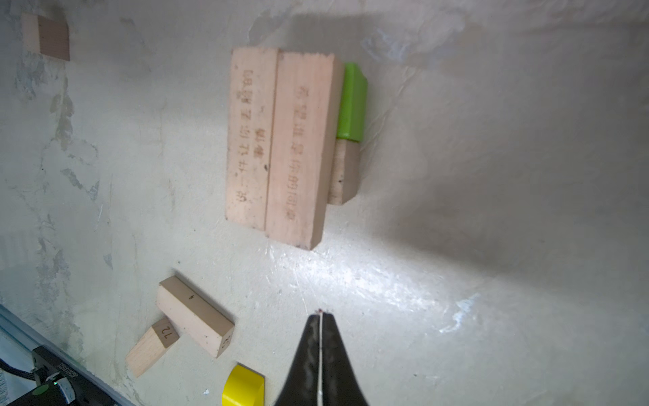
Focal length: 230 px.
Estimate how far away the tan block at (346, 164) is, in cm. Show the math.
True size ~ 2.9 cm
Edges: (341, 204), (350, 141)
Size in the image = sqrt((350 - 341)**2 + (204 - 141)**2) = 64 px
Depth = focal length * true size / size in the image = 230 * 2.9 / 64 = 10.4 cm
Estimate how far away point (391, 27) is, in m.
0.114
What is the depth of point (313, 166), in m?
0.095
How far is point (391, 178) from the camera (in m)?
0.125
